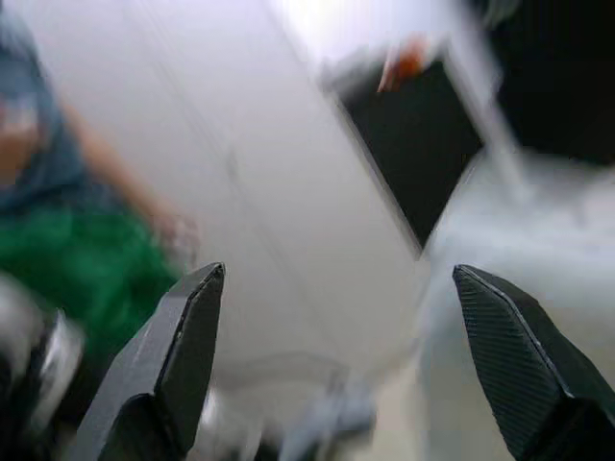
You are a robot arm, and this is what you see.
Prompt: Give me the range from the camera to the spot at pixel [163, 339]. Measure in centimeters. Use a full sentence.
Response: The distance from the camera to the spot at pixel [163, 339] is 6.9 centimeters.

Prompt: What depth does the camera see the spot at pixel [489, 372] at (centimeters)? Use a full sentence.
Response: Looking through the camera, the spot at pixel [489, 372] is about 8.9 centimeters away.

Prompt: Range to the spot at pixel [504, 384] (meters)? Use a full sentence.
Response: The spot at pixel [504, 384] has a depth from the camera of 0.083 meters.

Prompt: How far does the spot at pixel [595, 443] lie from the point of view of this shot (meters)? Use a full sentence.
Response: Along the camera's viewing axis, the spot at pixel [595, 443] is 0.064 meters out.

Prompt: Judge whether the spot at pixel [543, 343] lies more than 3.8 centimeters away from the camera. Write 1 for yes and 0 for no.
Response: 1

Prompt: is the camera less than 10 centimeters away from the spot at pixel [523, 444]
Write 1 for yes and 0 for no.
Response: 1

